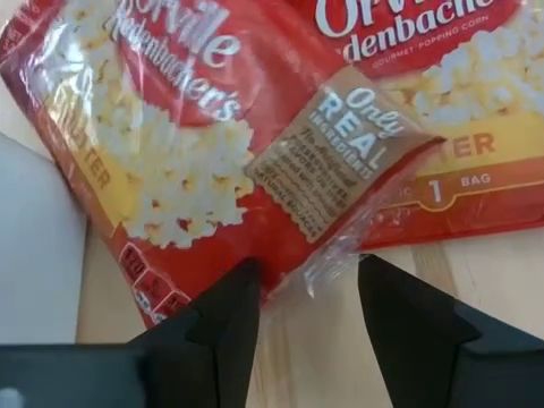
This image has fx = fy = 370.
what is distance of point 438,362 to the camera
6.3 centimetres

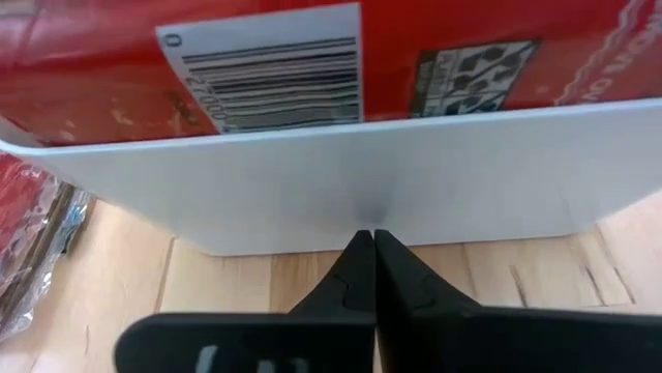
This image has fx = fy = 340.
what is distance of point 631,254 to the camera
12.6 centimetres

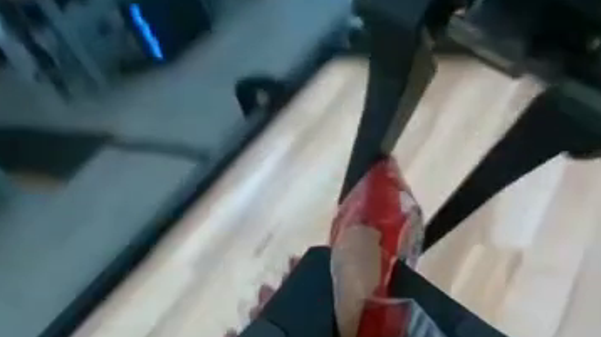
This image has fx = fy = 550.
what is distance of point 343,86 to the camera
75.7 centimetres

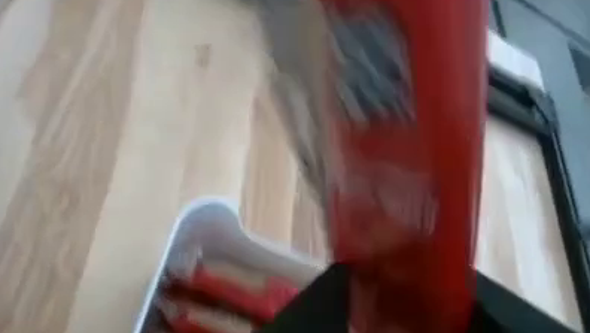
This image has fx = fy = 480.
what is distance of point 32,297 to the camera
26.7 centimetres

